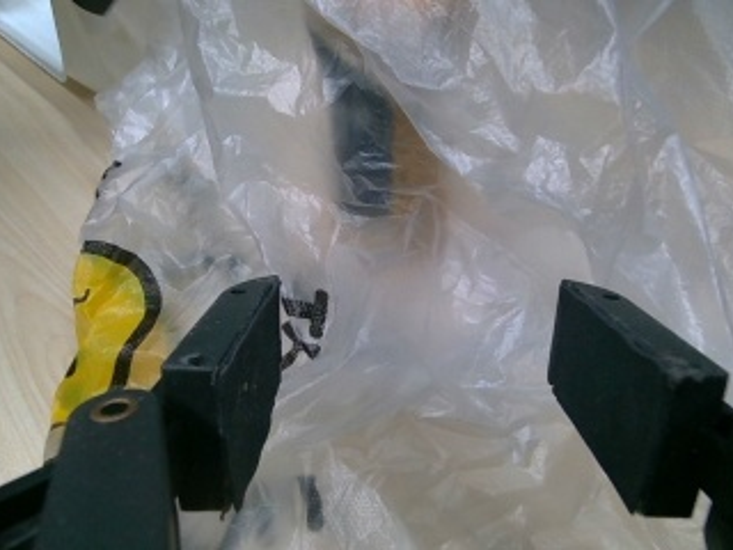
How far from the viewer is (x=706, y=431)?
2.55 inches

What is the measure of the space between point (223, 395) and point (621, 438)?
0.059 m

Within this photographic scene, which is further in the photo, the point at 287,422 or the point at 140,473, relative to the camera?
the point at 287,422

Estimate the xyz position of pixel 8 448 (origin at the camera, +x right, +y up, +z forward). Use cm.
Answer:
(-14.1, -6.8, 19.4)

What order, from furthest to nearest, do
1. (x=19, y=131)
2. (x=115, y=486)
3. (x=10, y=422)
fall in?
(x=19, y=131) > (x=10, y=422) > (x=115, y=486)

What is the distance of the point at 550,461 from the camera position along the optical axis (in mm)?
167

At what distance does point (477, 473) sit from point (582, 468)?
0.112 feet

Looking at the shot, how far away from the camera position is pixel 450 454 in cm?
17.2

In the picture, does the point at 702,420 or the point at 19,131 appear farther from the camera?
the point at 19,131

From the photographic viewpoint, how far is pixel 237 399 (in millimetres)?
76

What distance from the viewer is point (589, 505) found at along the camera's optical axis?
156mm

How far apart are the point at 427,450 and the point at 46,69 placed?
409mm

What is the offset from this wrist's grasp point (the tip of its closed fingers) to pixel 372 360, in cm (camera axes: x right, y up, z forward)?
(-0.7, -2.5, 8.1)

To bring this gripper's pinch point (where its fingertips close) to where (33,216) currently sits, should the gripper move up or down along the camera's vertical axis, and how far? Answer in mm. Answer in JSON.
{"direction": "up", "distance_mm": 42}

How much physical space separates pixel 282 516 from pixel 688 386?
14.2 centimetres

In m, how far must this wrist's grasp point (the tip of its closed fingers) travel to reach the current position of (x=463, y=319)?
0.100

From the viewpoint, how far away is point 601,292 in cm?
9.4

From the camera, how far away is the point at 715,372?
65 millimetres

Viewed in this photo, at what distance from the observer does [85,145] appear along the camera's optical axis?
12.62 inches

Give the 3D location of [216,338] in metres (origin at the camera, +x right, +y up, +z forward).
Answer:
(-0.023, -0.010, 0.078)

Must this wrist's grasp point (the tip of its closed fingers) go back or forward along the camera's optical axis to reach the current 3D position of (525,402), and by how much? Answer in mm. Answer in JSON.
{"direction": "forward", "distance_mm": 70}

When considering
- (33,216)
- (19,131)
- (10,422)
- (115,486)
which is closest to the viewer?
(115,486)

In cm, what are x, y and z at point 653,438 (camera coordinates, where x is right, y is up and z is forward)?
(3.9, -2.2, 6.7)

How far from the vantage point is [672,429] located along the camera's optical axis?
65 mm

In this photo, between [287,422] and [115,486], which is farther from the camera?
[287,422]

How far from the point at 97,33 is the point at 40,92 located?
9.6 cm

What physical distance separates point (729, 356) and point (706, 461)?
0.590ft
